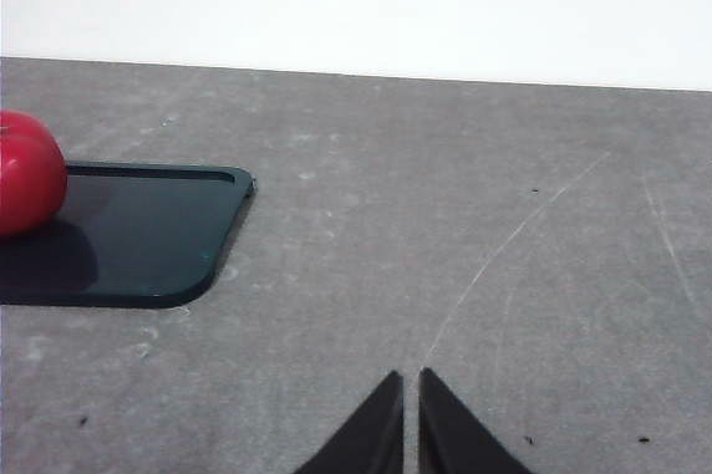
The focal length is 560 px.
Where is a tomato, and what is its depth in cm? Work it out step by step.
Pixel: (31, 159)
Edge pixels: (33, 117), (33, 228)
Apparent size = 228 - 117 = 111 px
True size ~ 6.9 cm
Depth = focal length * true size / apparent size = 560 * 6.9 / 111 = 34.8 cm
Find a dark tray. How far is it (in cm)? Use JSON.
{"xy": [133, 240], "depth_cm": 35.4}
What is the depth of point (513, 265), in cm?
36.5
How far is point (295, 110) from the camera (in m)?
0.572
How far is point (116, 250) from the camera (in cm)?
34.4
